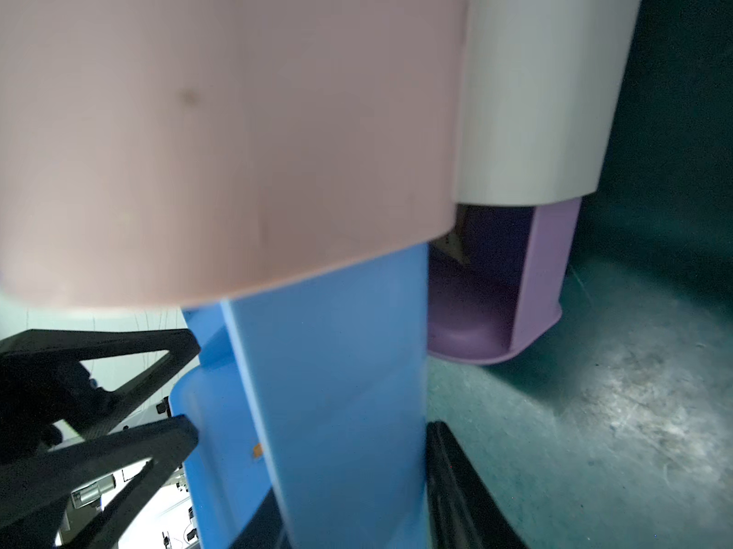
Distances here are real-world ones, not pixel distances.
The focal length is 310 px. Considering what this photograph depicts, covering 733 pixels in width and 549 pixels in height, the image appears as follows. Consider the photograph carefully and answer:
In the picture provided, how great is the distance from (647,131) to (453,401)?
0.154 m

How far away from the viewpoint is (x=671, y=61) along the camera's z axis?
0.314 ft

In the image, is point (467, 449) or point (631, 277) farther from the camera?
point (467, 449)

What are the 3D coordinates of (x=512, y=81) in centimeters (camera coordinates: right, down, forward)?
(2.9, -3.6, 6.1)

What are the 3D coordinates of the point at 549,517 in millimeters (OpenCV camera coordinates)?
(92, 113, 156)

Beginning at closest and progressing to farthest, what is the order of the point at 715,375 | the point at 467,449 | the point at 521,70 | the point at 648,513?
the point at 521,70, the point at 715,375, the point at 648,513, the point at 467,449

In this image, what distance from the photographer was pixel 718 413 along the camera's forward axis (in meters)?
0.102

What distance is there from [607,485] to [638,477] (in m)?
0.014

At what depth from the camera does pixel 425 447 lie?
0.086 metres

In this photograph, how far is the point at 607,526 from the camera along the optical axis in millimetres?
136

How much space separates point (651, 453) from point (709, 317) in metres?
0.054

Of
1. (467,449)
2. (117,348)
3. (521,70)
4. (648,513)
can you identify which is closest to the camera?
(521,70)

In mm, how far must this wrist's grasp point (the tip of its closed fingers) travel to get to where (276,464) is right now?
47

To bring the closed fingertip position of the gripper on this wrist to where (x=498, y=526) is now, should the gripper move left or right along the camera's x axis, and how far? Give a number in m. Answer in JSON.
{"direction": "right", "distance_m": 0.024}

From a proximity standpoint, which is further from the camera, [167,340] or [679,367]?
[167,340]

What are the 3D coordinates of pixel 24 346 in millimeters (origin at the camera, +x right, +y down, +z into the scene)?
(-170, 33, 152)

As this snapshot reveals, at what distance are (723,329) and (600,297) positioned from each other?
0.033 metres

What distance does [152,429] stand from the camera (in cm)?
13.6

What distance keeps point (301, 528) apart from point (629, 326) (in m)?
0.128

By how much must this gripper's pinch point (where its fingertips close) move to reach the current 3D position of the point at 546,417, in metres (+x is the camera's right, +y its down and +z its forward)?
(0.085, 0.014, 0.052)

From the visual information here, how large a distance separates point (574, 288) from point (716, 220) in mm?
45

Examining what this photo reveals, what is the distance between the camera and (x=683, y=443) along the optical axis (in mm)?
110

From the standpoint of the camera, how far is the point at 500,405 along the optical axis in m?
0.167

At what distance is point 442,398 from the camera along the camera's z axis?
20.0cm

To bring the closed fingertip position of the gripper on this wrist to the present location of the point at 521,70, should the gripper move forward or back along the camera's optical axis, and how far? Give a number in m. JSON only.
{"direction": "back", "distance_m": 0.035}

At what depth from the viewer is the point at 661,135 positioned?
101mm

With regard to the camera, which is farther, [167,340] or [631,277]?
[167,340]
